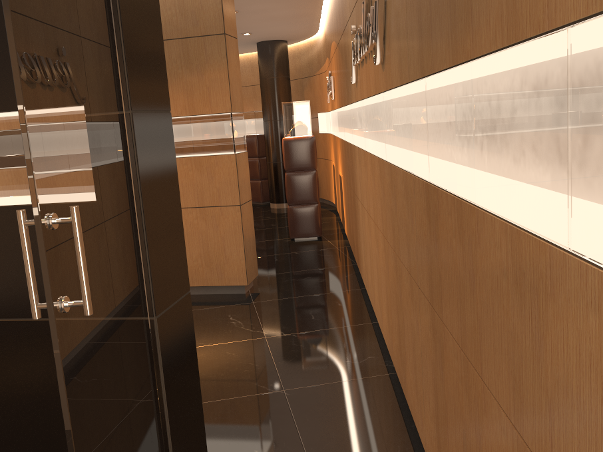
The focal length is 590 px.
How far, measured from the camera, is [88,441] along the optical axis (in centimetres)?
182

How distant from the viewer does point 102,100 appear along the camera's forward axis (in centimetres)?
215

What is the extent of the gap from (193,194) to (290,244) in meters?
2.66

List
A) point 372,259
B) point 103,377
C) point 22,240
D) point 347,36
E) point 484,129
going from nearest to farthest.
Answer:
point 484,129 → point 22,240 → point 103,377 → point 372,259 → point 347,36

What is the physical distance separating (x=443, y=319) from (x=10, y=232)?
1882 mm

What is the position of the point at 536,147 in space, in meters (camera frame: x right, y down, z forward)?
(0.48, -0.16, 1.20)

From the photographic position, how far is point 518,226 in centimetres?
135

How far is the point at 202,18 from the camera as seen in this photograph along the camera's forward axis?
18.5ft

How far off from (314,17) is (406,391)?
7255mm

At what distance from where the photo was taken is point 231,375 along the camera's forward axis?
4.17 m

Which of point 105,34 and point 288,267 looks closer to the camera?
point 105,34

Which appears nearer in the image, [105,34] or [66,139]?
[66,139]

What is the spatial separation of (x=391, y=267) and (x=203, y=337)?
2.01 m

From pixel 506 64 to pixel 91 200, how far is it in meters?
1.36

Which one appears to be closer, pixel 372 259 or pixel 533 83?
pixel 533 83

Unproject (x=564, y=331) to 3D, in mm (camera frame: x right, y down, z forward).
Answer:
(501, 201, 1123)

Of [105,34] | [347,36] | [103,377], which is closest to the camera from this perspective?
[103,377]

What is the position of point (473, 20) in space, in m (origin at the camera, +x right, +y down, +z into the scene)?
(0.46, -0.54, 1.55)

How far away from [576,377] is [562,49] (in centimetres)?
60

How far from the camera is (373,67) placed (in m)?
3.79

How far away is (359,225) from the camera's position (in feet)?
19.1

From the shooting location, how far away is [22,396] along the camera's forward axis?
2755 mm

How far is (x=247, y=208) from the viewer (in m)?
6.12
